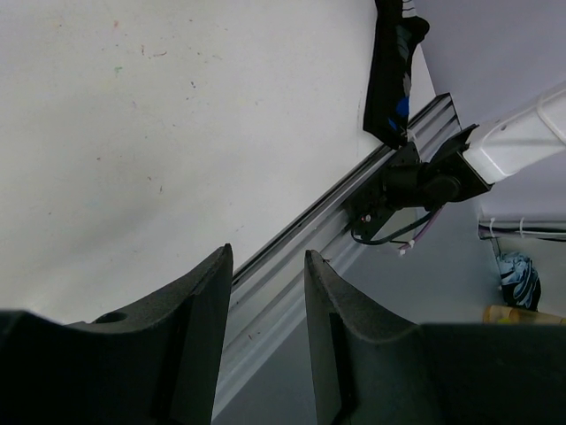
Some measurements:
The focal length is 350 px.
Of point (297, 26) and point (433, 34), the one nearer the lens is point (297, 26).
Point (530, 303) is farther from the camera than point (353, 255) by 0.30 m.
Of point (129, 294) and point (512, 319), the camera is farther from point (512, 319).
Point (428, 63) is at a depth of 0.66 m.
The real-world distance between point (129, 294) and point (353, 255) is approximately 0.29 m.
